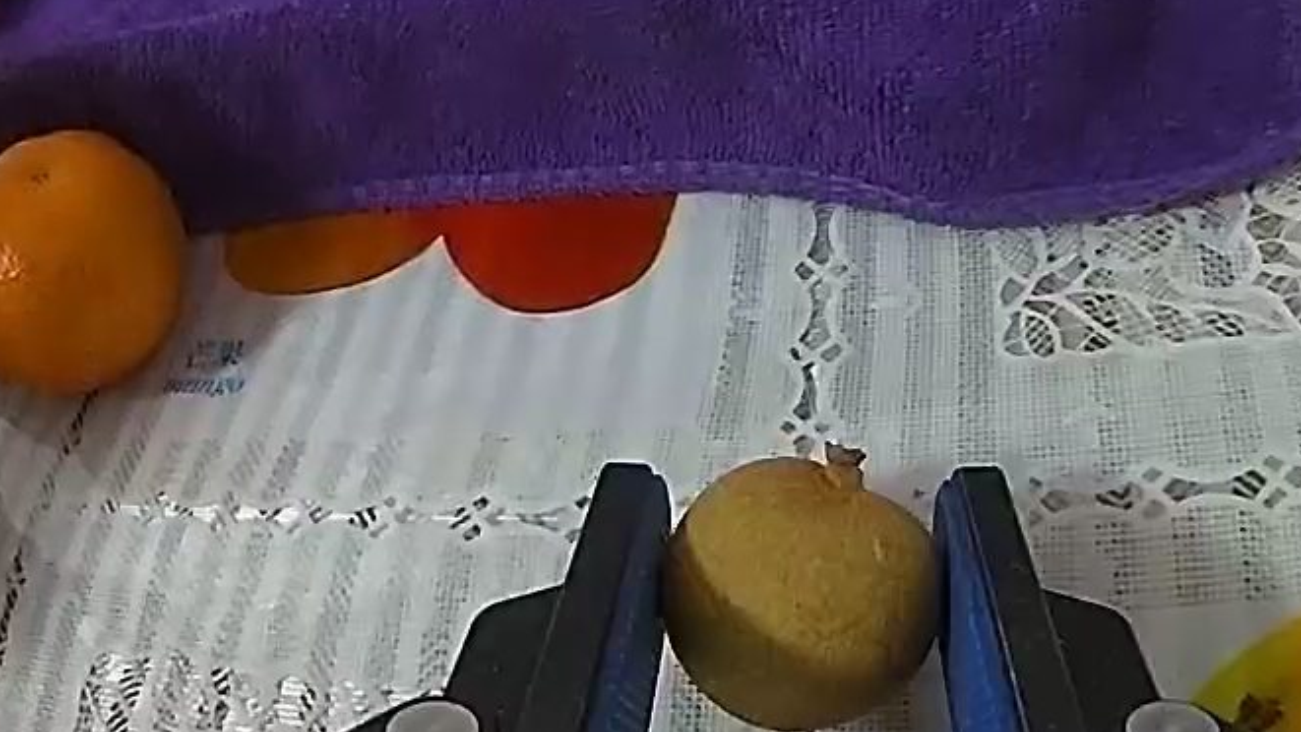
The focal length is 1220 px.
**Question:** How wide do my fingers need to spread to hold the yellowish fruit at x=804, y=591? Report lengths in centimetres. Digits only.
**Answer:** 2.5

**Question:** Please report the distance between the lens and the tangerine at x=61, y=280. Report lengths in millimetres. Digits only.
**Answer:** 157

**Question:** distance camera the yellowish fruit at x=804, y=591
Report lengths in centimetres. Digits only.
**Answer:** 10.4

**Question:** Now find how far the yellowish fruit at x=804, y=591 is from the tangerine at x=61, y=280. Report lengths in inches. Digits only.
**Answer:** 4.9

